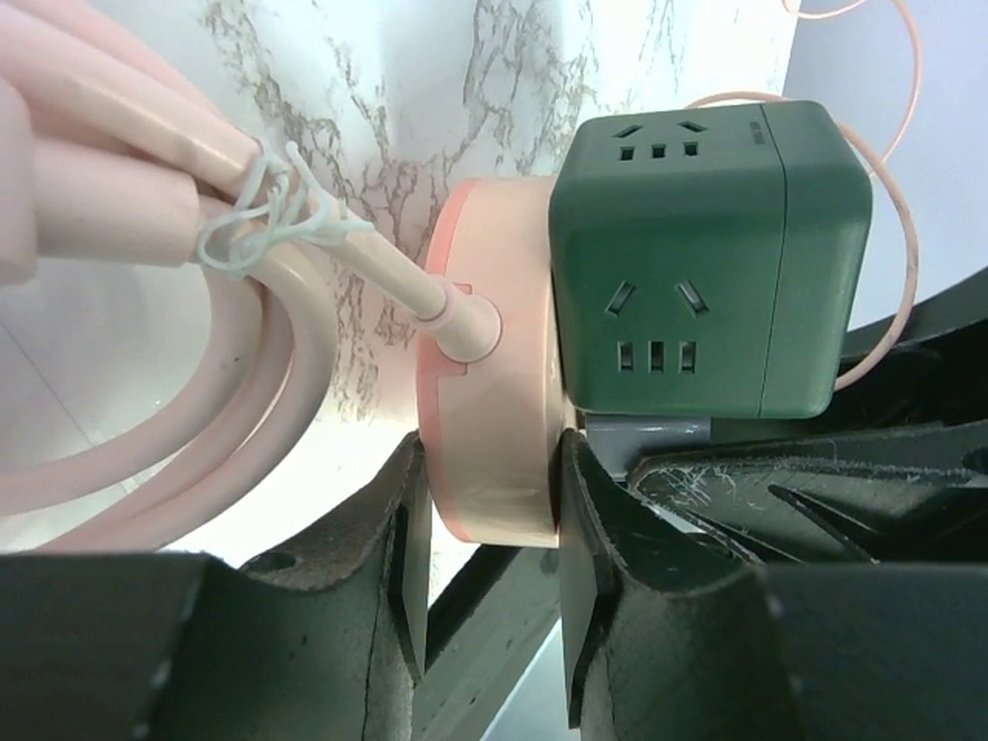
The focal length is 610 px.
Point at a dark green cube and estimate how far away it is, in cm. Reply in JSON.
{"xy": [703, 263], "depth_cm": 10.9}
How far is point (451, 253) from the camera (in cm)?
12.6
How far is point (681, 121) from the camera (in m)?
0.13
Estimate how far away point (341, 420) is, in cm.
17.5
